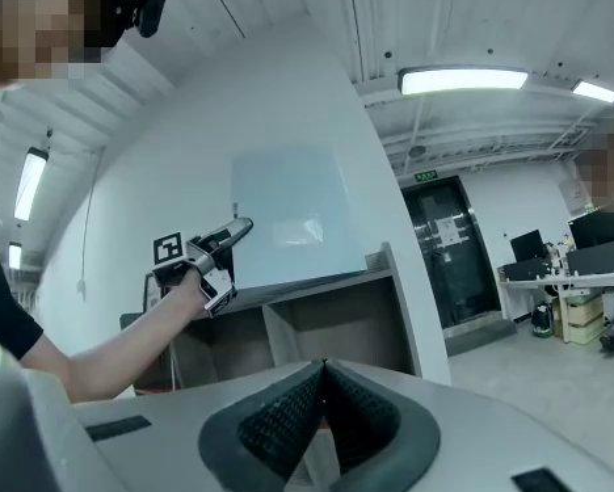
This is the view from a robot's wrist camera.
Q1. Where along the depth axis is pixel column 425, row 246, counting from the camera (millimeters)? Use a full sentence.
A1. From the lens, pixel column 425, row 246 is about 2772mm away.

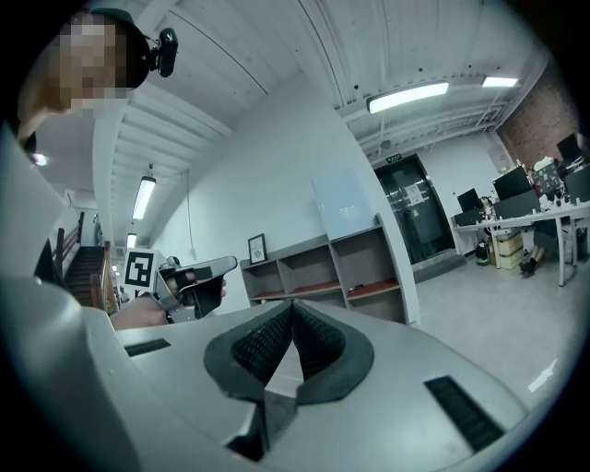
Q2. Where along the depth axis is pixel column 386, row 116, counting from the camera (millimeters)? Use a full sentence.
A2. From the lens, pixel column 386, row 116 is about 1528mm away.

